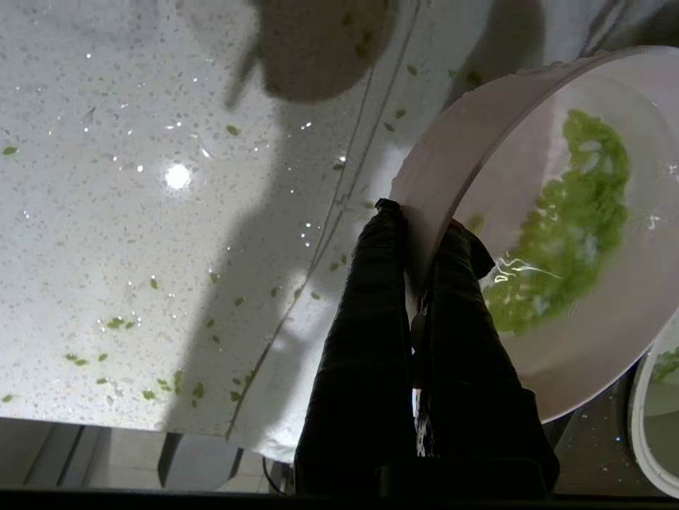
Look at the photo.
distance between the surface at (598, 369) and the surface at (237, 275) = 0.26 m.
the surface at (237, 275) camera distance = 0.36 m.
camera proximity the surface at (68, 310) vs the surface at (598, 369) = The surface at (598, 369).
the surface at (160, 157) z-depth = 0.31 m.
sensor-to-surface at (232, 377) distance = 0.40 m.
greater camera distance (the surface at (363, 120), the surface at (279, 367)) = The surface at (279, 367).
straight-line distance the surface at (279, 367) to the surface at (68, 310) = 0.17 m.
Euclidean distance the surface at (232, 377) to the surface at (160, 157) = 0.19 m.
